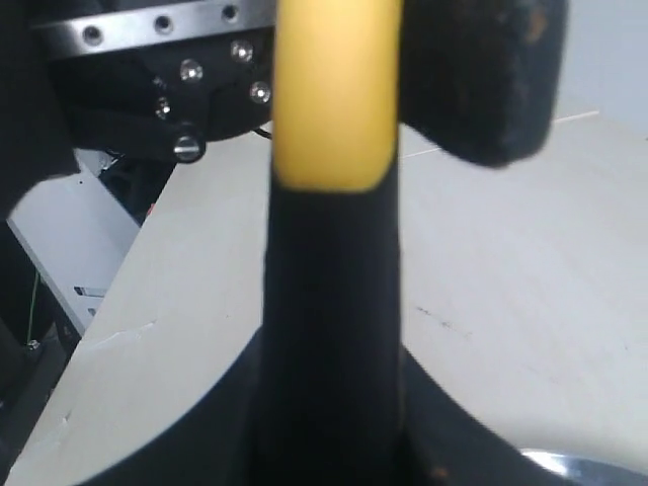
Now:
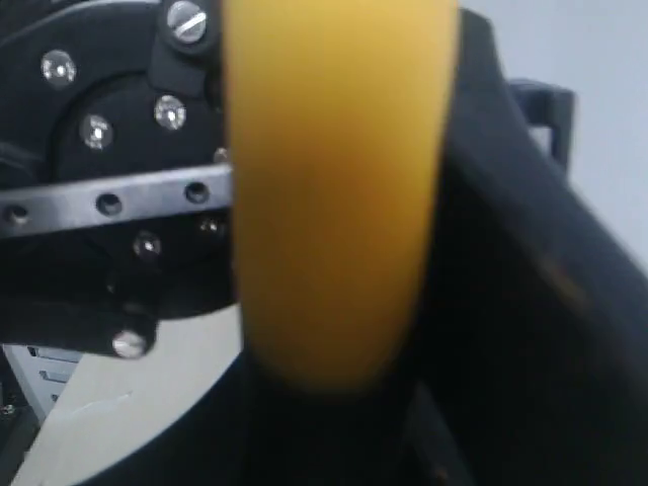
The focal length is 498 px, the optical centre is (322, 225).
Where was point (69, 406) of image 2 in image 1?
[96, 337]
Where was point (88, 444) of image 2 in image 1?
[115, 373]
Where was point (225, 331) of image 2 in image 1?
[248, 255]
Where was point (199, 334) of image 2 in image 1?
[222, 260]
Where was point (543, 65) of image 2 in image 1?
out of view
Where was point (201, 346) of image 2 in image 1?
[225, 271]
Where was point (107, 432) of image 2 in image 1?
[134, 361]
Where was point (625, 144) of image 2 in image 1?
out of view
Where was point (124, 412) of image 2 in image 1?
[149, 340]
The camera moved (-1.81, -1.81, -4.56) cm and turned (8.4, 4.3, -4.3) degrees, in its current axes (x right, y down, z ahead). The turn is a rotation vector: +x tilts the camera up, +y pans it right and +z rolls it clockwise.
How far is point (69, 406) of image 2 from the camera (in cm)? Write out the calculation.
In image 1: (96, 337)
Lens distortion: small
Corrected for the turn = (96, 337) rotated by (-8.4, -4.3, 4.3) degrees = (26, 402)
Parallax in x = 26 - 69 = -43 px
Pixels from centre = 26 - 322 = -296 px
Depth = (focal length × move right - pixels from centre × move ahead) / parallax = (498 × (-1.81) - (-296) × (-4.56)) / (-43) = (-901.38 - 1349.76) / (-43) = -2251.14 / (-43) = 52.4 cm
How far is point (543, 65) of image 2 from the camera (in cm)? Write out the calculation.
In image 1: out of view, so can't triangulate
Depth ≈ 67.3 cm
